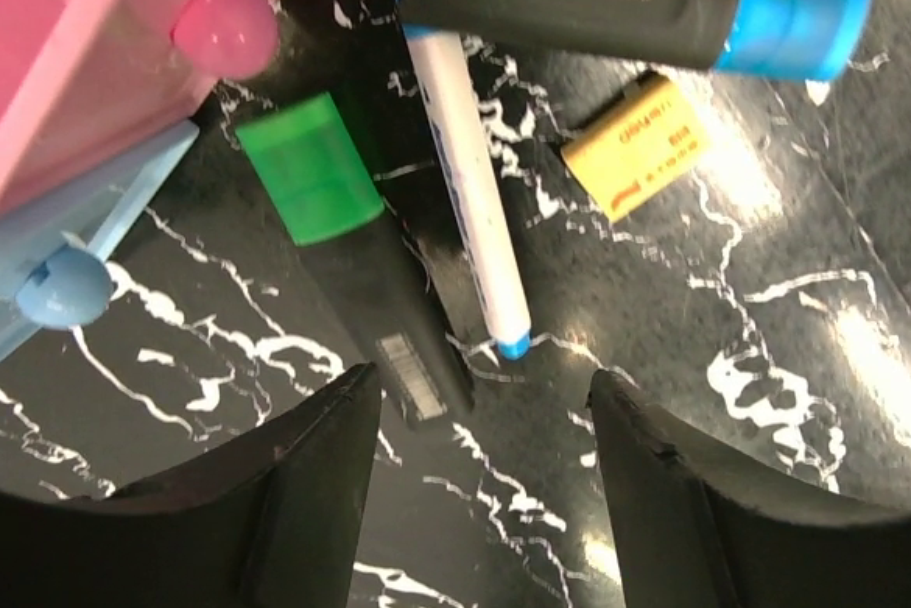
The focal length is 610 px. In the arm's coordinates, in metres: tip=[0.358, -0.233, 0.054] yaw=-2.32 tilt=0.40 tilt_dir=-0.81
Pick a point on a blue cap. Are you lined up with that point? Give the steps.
Blue cap: pixel (801, 14)
Spot straight below the gripper: (485, 316)
Gap right in the picture ≈ 0.070 m
Gap up in the picture ≈ 0.082 m
Picture right, in the arm's axes = (cos(yaw), sin(yaw)) = (cos(-2.32), sin(-2.32)) = (-0.681, -0.732)
Picture up, in the arm's axes = (-sin(yaw), cos(yaw)) = (0.732, -0.681)
Move = gap right × picture right + gap up × picture up = 0.070 × (-0.681, -0.732) + 0.082 × (0.732, -0.681) = (0.012, -0.107) m
New position = tip + move = (0.358, -0.233) + (0.012, -0.107) = (0.370, -0.340) m
Length of the move = √(0.012² + (-0.107)²) = 0.108 m
Lined up (within 0.02 m)? 0.108 ≥ 0.02, so no
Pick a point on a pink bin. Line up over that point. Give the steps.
Pink bin: pixel (123, 14)
Spot straight below the gripper: (485, 316)
Gap right in the picture ≈ -0.052 m
Gap up in the picture ≈ 0.081 m
Picture right, in the arm's axes = (cos(yaw), sin(yaw)) = (cos(-2.32), sin(-2.32)) = (-0.681, -0.732)
Picture up, in the arm's axes = (-sin(yaw), cos(yaw)) = (0.732, -0.681)
Move = gap right × picture right + gap up × picture up = -0.052 × (-0.681, -0.732) + 0.081 × (0.732, -0.681) = (0.095, -0.017) m
New position = tip + move = (0.358, -0.233) + (0.095, -0.017) = (0.453, -0.250) m
Length of the move = √(0.095² + (-0.017)²) = 0.097 m
Lined up before moving (within 0.02 m)? 0.097 ≥ 0.02, so no
